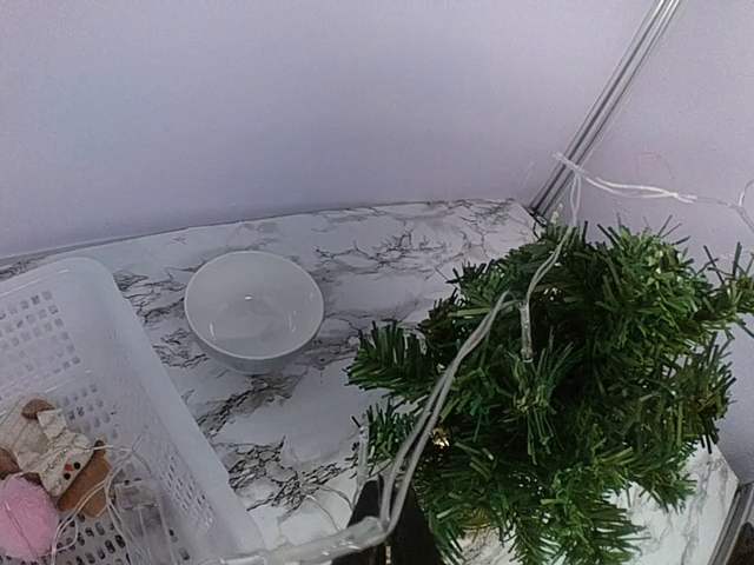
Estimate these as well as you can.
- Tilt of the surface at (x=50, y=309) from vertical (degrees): 15
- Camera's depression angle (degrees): 43
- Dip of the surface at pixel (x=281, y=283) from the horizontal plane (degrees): 54
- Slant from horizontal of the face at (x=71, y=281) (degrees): 63
